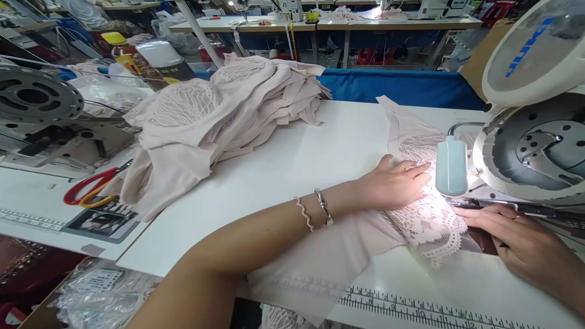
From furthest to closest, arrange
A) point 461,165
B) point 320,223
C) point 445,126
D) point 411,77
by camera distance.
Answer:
1. point 411,77
2. point 445,126
3. point 320,223
4. point 461,165

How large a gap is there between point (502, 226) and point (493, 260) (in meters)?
0.075

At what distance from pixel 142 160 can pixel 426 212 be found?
1.632 feet

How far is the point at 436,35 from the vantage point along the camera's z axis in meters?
1.112

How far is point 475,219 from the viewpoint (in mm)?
209

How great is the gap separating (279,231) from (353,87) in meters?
0.707

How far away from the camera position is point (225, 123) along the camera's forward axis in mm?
300

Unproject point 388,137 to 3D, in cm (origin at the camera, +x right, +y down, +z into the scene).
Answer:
(21.7, -7.9, 35.9)

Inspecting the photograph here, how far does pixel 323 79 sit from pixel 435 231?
0.717 metres

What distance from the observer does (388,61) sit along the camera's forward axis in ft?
5.662

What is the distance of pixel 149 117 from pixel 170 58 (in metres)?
0.189

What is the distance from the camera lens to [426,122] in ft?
1.199

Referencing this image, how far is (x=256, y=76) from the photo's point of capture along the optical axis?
0.321 m

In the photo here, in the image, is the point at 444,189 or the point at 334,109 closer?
the point at 444,189

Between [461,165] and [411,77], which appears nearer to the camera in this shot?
[461,165]

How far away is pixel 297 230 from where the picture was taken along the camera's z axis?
0.229m

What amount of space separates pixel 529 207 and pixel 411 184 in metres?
0.124

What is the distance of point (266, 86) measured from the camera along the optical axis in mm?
323

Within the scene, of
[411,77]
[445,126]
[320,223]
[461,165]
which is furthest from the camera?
[411,77]

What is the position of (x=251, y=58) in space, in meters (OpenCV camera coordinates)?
(-0.085, -0.297, 0.360)

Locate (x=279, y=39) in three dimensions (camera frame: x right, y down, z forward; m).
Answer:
(-0.104, -1.355, 1.331)

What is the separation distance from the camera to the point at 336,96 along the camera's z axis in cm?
67.5
